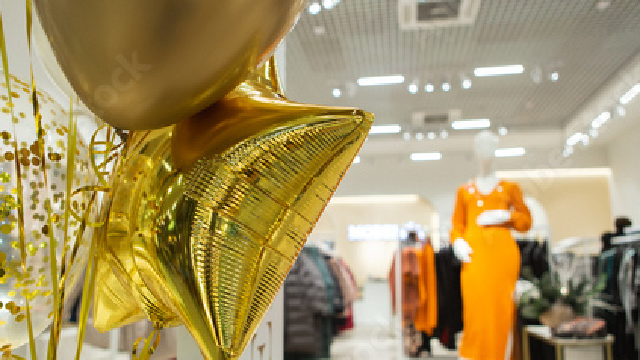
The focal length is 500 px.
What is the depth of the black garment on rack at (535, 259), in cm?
376.4
